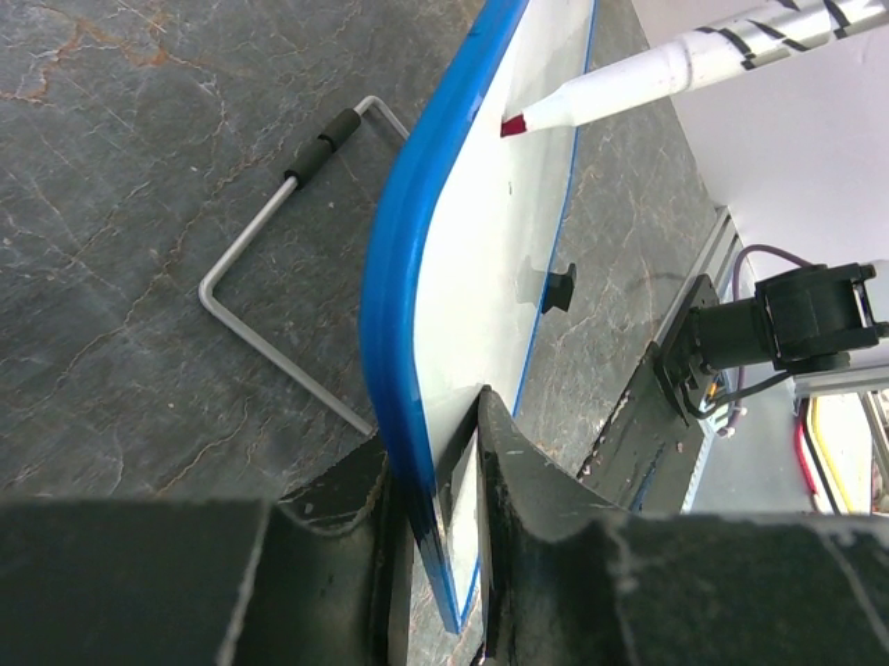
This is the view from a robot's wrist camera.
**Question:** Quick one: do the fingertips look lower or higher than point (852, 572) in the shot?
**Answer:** In the shot, the fingertips appear higher than point (852, 572).

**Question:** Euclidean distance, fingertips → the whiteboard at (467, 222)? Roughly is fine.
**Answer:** The gap is 7 cm.

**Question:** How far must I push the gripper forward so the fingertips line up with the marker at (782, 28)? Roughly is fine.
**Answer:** Something like 2 cm.

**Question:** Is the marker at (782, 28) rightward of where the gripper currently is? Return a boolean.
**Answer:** true

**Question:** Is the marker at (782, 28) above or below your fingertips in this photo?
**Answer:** In the photo, the marker at (782, 28) is above the fingertips.

